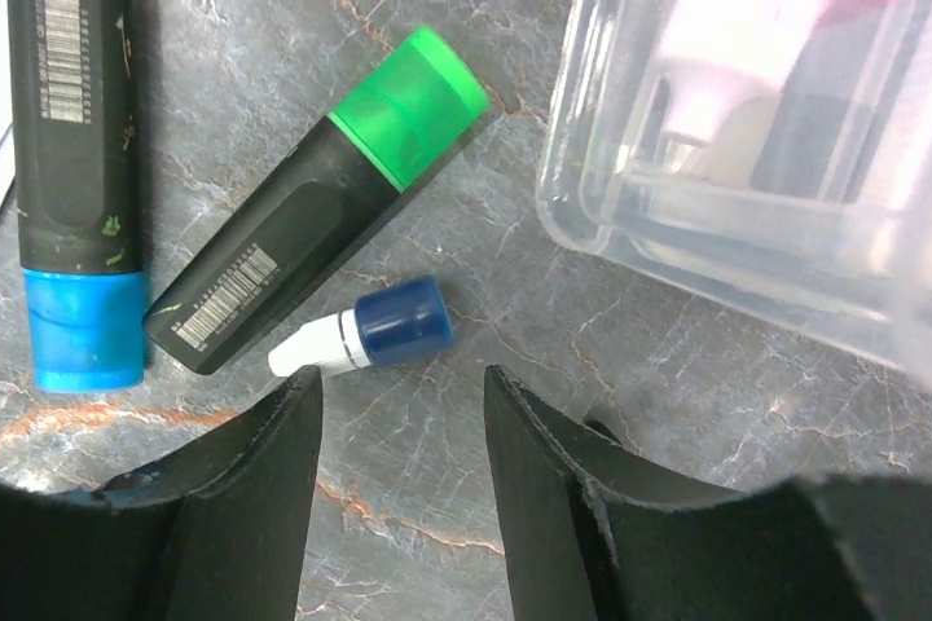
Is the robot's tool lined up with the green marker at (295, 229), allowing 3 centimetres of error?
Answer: no
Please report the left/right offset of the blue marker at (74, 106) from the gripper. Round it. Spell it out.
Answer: left seven centimetres
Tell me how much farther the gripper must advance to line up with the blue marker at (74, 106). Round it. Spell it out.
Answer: three centimetres
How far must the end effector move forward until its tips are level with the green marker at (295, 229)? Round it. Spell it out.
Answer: two centimetres
